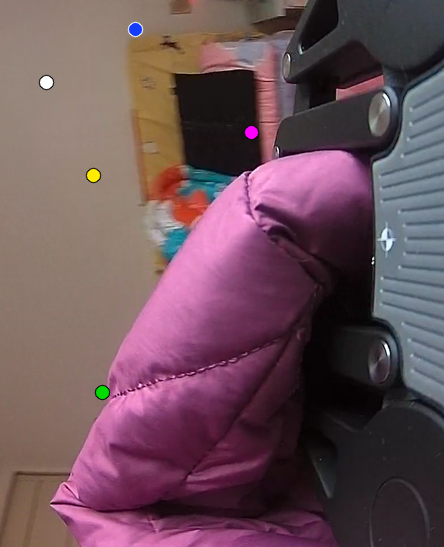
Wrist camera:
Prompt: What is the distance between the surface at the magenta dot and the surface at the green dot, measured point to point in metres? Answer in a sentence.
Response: The estimated distance from the surface at the green dot to the surface at the magenta dot is 1.73 meters.

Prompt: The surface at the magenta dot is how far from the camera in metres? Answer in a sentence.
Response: The estimated depth of the surface at the magenta dot from the camera is 1.32 meters.

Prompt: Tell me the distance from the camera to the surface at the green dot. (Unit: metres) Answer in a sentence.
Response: The estimated depth of the surface at the green dot from the camera is 2.34 meters.

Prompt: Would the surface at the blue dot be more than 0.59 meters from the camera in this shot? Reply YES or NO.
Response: YES

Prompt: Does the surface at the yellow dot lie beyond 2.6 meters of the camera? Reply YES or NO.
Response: NO

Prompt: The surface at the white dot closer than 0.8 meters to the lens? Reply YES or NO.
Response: NO

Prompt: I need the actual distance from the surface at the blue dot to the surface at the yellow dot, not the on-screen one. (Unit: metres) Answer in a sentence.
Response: The 3D distance between the surface at the blue dot and the surface at the yellow dot comes to 0.65 meters.

